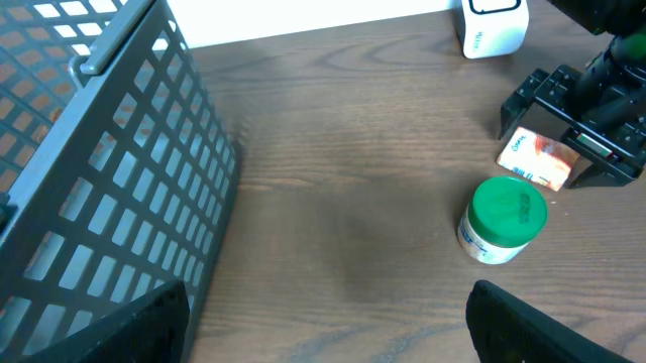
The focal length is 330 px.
(1) Which side of the fingers is the green-lidded jar on, and how far over in centimeters? A rough figure will do. Don't use digits.
Solution: right by sixteen centimetres
(2) What forward distance along the gripper's pointing direction separates the fingertips from the green-lidded jar in centimeters? A rough figure will do. Don't use digits.
Solution: eighteen centimetres
